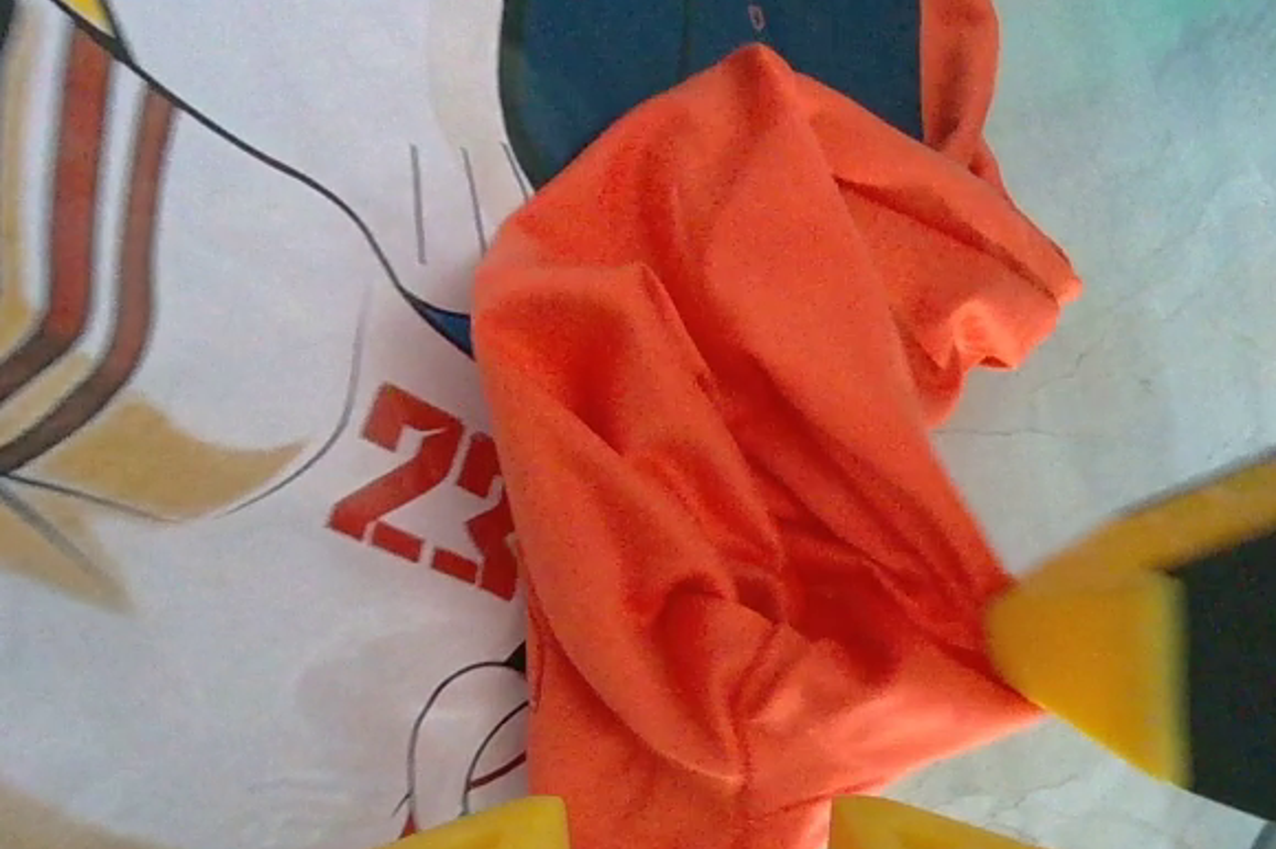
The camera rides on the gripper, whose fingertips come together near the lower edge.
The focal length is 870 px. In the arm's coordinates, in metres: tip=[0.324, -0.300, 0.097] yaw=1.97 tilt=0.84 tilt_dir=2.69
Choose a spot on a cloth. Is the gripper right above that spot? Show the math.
Cloth: pixel (735, 313)
Going straight down, the gripper lands at: (427, 743)
Offset right in the picture: about 0.045 m
Offset up in the picture: about 0.075 m
Picture right, in the arm's axes = (cos(yaw), sin(yaw)) = (cos(1.97), sin(1.97)) = (-0.389, 0.921)
Picture up, in the arm's axes = (-sin(yaw), cos(yaw)) = (-0.921, -0.389)
Move = offset right * picture right + offset up * picture up = 0.045 * (-0.389, 0.921) + 0.075 * (-0.921, -0.389) = (-0.087, 0.012) m
Target = tip + move = (0.324, -0.300) + (-0.087, 0.012) = (0.237, -0.288) m
Length of the move = sqrt((-0.087)^2 + 0.012^2) = 0.088 m
Lined up (within 0.02 m)? 0.088 >= 0.02, so no
